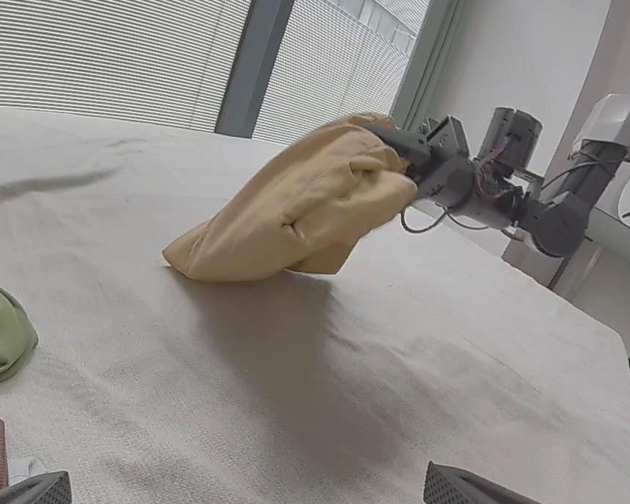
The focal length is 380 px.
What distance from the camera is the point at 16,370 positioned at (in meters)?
0.195

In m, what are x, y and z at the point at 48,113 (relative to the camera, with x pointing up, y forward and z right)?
(0.400, 0.853, -0.710)

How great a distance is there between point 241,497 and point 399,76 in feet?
7.349

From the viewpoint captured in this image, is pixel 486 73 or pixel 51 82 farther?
pixel 486 73

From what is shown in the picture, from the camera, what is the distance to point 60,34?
88.4 centimetres

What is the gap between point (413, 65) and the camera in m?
1.951

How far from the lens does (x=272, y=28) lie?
1351 mm

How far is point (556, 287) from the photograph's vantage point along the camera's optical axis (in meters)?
2.372

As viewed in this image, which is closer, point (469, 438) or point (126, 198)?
point (469, 438)

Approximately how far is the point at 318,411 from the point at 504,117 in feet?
1.170

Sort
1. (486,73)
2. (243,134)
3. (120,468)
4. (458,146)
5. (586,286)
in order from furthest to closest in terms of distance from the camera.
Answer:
(586,286), (486,73), (243,134), (458,146), (120,468)

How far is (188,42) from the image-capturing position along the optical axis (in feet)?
4.052

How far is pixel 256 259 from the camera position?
1.094 ft

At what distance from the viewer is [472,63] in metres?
1.950

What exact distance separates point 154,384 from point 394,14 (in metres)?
2.091

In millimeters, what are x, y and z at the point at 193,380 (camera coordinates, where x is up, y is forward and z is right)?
(-96, 265, -90)

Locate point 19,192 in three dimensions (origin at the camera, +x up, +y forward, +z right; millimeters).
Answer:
(85, 393, -372)

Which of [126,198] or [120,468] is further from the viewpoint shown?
[126,198]

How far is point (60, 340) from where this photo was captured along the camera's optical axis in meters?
0.237

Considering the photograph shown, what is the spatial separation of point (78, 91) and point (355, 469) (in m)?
1.265

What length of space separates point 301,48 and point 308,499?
5.459ft

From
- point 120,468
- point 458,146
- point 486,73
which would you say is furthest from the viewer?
point 486,73

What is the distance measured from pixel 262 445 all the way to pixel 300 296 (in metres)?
0.226
